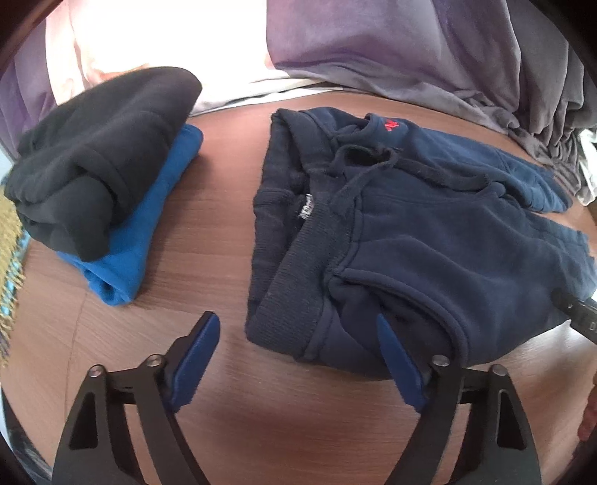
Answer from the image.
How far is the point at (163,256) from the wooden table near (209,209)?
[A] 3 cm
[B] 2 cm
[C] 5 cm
C
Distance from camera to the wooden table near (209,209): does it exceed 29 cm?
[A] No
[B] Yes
A
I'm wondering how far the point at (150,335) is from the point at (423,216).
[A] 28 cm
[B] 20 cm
B
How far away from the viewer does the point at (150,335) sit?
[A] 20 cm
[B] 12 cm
B
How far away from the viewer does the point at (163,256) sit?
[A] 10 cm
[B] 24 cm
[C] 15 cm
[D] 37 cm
C
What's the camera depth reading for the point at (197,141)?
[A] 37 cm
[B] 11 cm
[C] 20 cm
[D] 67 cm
C
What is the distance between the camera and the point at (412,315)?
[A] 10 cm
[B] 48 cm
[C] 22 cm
A
